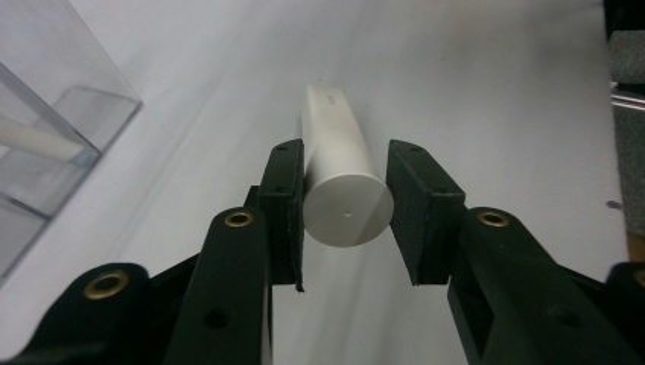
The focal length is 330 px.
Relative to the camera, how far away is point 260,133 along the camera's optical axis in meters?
0.18

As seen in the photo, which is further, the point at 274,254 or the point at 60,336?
the point at 274,254

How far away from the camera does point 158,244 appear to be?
0.16m

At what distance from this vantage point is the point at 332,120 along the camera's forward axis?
0.13 meters

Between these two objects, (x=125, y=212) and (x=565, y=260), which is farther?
(x=125, y=212)

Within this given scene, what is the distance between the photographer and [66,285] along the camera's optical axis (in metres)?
0.15

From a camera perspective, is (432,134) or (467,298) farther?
(432,134)

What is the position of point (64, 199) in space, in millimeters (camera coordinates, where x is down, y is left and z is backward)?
(9, 133, -169)

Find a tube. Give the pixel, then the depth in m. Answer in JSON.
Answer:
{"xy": [338, 178], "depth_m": 0.093}

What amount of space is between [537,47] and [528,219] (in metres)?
0.12

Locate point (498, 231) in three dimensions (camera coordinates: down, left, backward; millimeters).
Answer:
(11, -38, -72)

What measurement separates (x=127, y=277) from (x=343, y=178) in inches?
2.21

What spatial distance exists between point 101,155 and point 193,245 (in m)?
0.08

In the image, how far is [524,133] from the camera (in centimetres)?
17.1

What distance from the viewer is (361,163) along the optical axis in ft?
0.32

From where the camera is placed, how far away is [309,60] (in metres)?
0.21

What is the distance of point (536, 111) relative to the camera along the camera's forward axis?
0.18 metres

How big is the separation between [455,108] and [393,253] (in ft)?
0.30
